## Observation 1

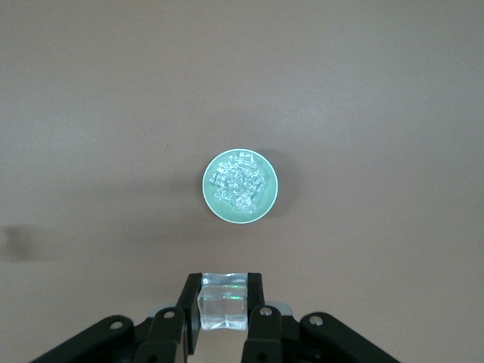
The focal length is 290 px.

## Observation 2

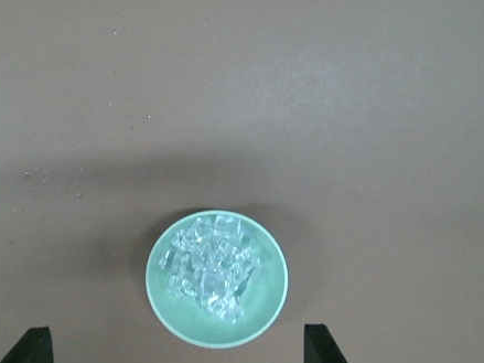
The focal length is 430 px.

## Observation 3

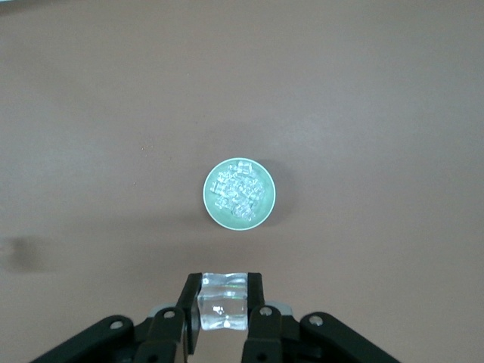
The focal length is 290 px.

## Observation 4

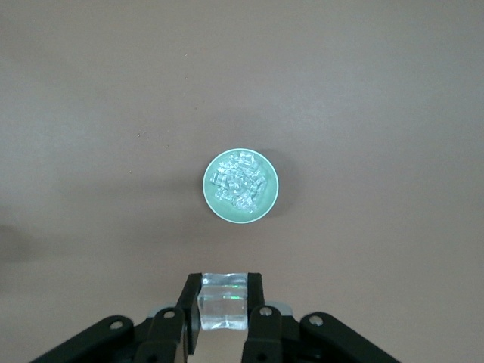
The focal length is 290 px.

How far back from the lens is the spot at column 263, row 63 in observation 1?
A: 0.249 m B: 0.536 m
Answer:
B
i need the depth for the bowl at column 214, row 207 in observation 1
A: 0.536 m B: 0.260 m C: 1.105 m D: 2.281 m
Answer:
A
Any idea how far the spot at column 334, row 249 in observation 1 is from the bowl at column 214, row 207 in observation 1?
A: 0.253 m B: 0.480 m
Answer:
A
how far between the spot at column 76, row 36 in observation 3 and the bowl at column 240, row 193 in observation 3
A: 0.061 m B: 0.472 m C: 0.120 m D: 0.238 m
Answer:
B
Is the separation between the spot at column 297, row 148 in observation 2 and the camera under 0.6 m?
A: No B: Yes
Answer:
B
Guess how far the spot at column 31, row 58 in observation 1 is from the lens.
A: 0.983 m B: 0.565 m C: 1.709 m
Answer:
B
